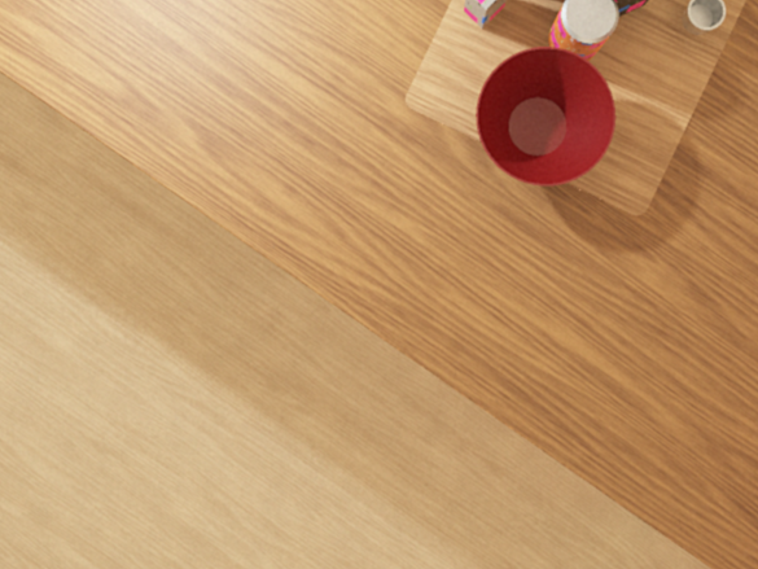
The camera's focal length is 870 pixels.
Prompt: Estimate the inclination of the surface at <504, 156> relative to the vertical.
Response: 29 deg.

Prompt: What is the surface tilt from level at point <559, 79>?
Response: 60 deg.

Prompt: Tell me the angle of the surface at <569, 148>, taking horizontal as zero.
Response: 58 deg.

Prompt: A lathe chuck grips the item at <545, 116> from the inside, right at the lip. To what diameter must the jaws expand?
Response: 16 centimeters.

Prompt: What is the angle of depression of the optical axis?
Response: 86 deg.

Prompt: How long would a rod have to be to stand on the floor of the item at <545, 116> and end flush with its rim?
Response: 8 centimeters.

